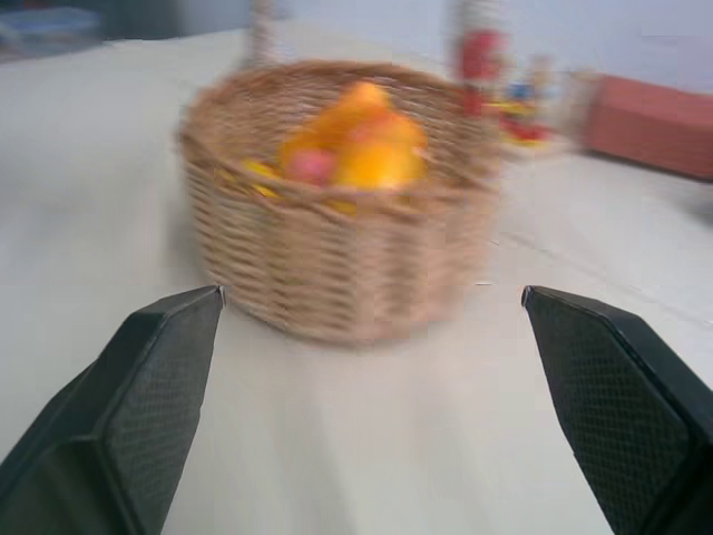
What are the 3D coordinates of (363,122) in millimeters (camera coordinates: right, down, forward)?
(9, -102, 309)

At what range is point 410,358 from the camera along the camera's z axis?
24.7 cm

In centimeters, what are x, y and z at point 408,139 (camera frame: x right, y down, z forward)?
(3.7, -8.1, 28.1)

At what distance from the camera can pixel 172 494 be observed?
73 millimetres

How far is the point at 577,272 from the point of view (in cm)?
33.1

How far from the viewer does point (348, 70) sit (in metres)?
0.341

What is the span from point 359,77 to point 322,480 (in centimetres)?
28.8

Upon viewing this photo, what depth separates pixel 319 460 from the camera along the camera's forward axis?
0.667 feet

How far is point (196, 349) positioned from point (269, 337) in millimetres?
172

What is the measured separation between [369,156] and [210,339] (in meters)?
0.181

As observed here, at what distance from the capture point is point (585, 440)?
3.00 inches

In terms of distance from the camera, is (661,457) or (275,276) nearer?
(661,457)

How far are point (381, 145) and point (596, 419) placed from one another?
21.5 centimetres

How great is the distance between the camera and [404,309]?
0.822 ft

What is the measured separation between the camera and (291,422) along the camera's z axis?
217mm

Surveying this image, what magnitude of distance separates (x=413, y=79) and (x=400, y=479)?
276 mm

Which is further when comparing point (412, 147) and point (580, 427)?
point (412, 147)

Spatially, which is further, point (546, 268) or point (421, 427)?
point (546, 268)

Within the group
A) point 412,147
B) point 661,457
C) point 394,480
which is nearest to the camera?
point 661,457

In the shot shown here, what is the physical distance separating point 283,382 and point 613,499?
0.183m

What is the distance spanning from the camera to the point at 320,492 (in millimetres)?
192

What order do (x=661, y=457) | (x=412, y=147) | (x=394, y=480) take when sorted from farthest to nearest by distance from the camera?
(x=412, y=147) > (x=394, y=480) > (x=661, y=457)

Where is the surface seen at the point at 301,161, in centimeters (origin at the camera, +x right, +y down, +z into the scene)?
(-3.4, -7.4, 30.5)
